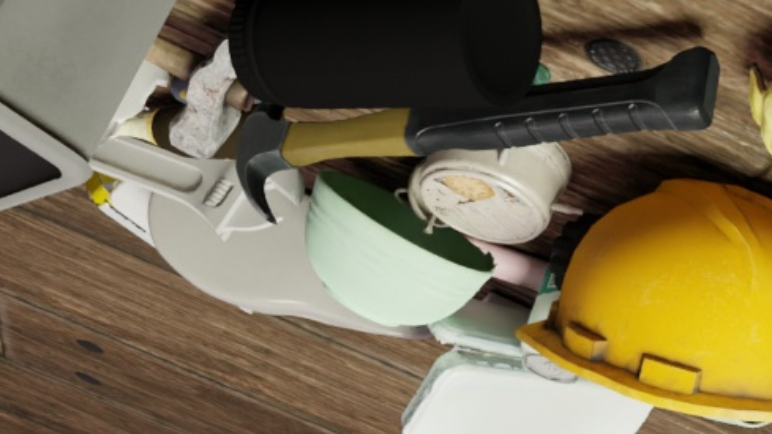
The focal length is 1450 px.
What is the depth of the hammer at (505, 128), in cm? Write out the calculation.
Edge pixels: (237, 171), (716, 101)
Physical size parallel to the image plane ≈ 29.4 cm
Apparent size = sqrt((716 - 237)^2 + (171 - 101)^2) = 484 px
Distance = focal length * physical size / apparent size = 1450 * 29.4 / 484 = 88.1 cm
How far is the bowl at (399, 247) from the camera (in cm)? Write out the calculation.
Edge pixels: (312, 187), (478, 292)
Physical size parallel to the image plane ≈ 14.7 cm
Apparent size = sqrt((478 - 312)^2 + (292 - 187)^2) = 196 px
Distance = focal length * physical size / apparent size = 1450 * 14.7 / 196 = 108.8 cm
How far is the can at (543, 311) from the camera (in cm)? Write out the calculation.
Edge pixels: (548, 262), (569, 383)
Physical size parallel to the image plane ≈ 9.3 cm
Apparent size = sqrt((569 - 548)^2 + (383 - 262)^2) = 123 px
Distance = focal length * physical size / apparent size = 1450 * 9.3 / 123 = 109.6 cm
